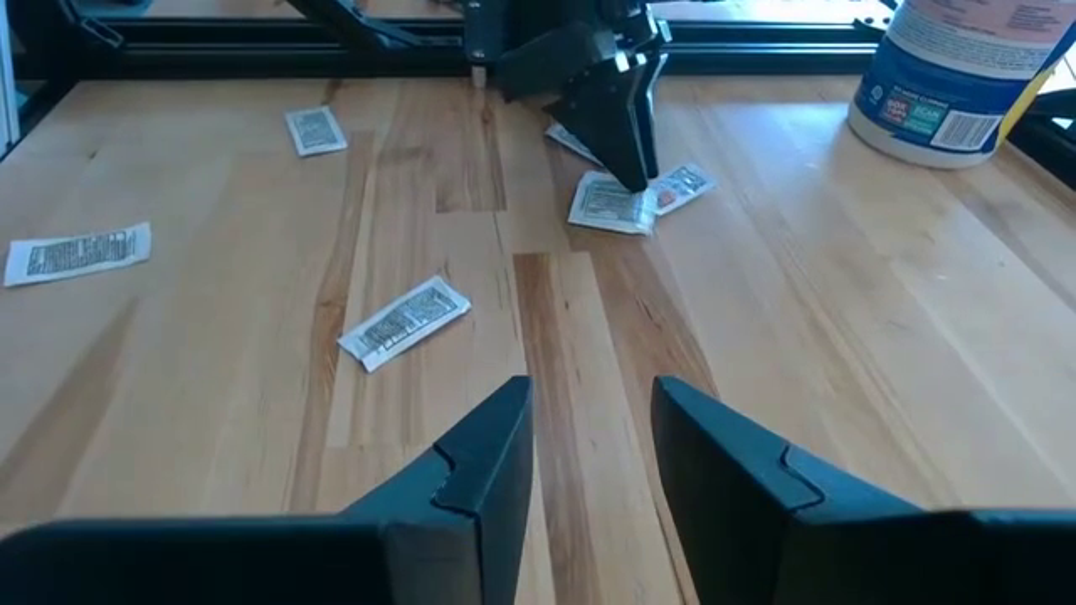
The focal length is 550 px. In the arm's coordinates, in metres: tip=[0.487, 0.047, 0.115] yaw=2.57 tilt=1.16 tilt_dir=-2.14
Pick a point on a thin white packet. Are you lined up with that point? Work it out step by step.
Thin white packet: at (611, 209)
Spot straight below the gripper: (574, 597)
Offset right in the image ~ 0.029 m
Offset up in the image ~ 0.221 m
Image right, in the arm's axes = (cos(yaw), sin(yaw)) = (cos(2.57), sin(2.57)) = (-0.841, 0.541)
Image up, in the arm's axes = (-sin(yaw), cos(yaw)) = (-0.541, -0.841)
Move = offset right * image right + offset up * image up = 0.029 * (-0.841, 0.541) + 0.221 * (-0.541, -0.841) = (-0.144, -0.170) m
Goal = tip + move = (0.487, 0.047) + (-0.144, -0.170) = (0.343, -0.123) m
Length of the move = sqrt((-0.144)**2 + (-0.170)**2) = 0.223 m
Lined up (within 0.02 m)? 0.223 >= 0.02, so no
